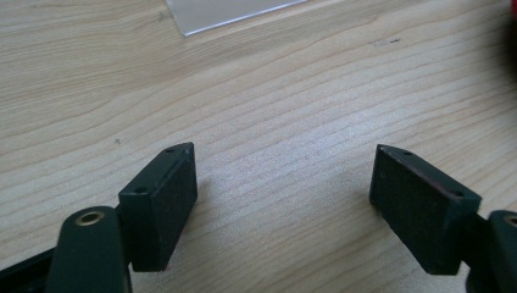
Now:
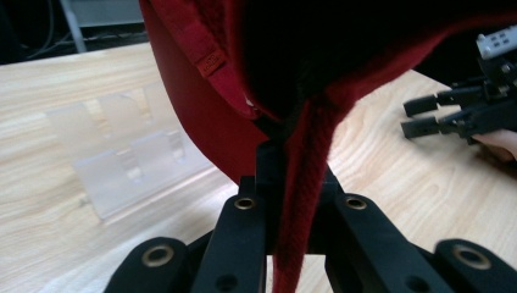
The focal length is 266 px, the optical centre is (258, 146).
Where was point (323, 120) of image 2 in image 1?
moved
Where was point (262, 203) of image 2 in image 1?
on the gripper
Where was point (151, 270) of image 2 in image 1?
on the gripper
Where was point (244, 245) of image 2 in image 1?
on the gripper
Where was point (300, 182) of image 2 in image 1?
moved
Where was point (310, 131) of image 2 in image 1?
moved
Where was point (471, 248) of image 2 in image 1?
on the gripper
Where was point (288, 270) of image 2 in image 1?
moved
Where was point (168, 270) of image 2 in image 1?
on the gripper
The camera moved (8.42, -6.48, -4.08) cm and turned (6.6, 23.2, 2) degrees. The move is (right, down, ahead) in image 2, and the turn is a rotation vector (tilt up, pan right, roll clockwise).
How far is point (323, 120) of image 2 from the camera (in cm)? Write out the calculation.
Same point in image 1: it moved, so can't triangulate
Estimated depth ≈ 6.2 cm
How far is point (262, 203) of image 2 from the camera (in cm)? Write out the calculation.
Same point in image 1: it moves with the camera, so can't triangulate
Estimated depth ≈ 7.4 cm
